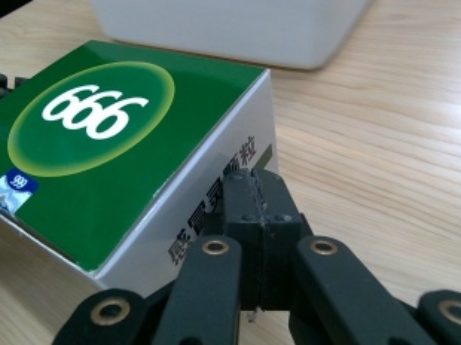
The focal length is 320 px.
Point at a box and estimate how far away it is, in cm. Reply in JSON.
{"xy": [95, 156], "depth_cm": 8.2}
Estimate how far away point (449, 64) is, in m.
0.20
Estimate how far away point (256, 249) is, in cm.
7.5
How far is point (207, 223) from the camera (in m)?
0.09
